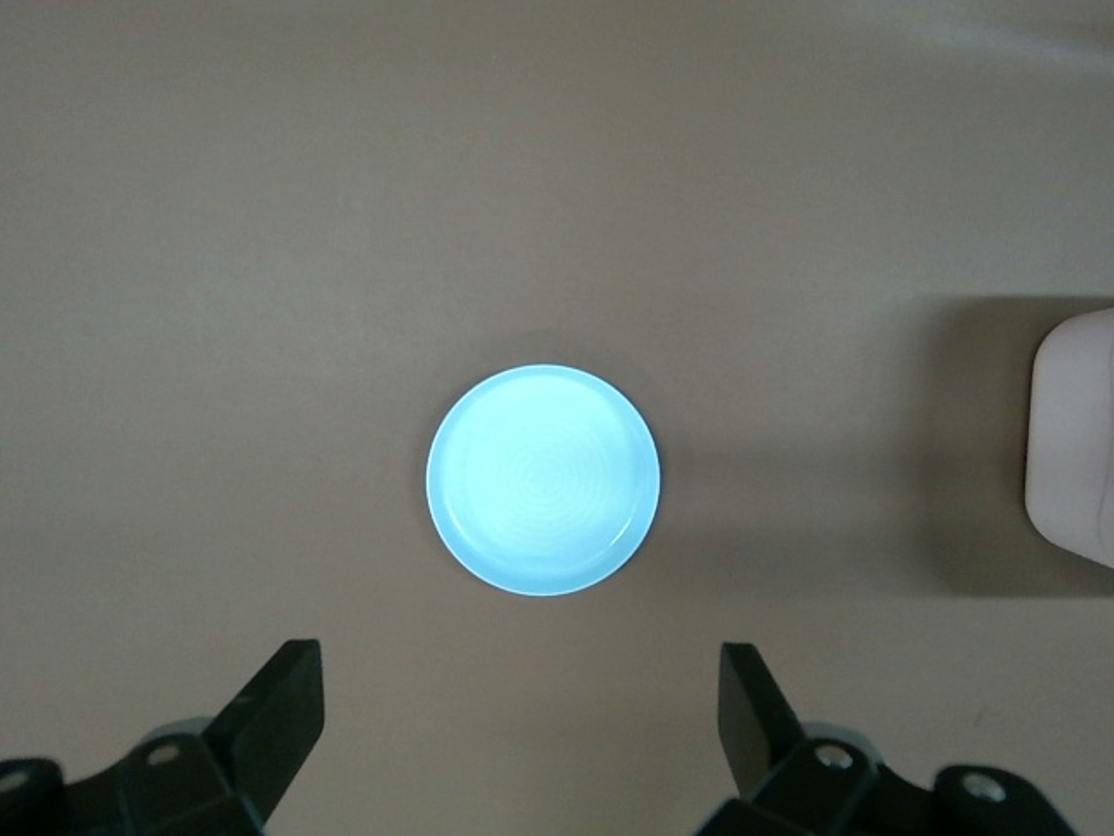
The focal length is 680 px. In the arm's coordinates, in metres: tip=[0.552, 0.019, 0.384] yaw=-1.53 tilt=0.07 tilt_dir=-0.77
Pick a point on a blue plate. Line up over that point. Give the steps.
Blue plate: at (543, 479)
Going straight down, the gripper lands at: (527, 482)
Offset right in the picture: about 0.013 m
Offset up in the picture: about 0.002 m
Picture right, in the arm's axes = (cos(yaw), sin(yaw)) = (cos(-1.53), sin(-1.53)) = (0.041, -0.999)
Picture up, in the arm's axes = (-sin(yaw), cos(yaw)) = (0.999, 0.041)
Move = offset right * picture right + offset up * picture up = 0.013 * (0.041, -0.999) + 0.002 * (0.999, 0.041) = (0.003, -0.013) m
Goal = tip + move = (0.552, 0.019) + (0.003, -0.013) = (0.555, 0.006) m
Distance to move = sqrt(0.003^2 + (-0.013)^2) = 0.013 m
Lined up before the move (within 0.02 m)? 0.013 < 0.02, so yes
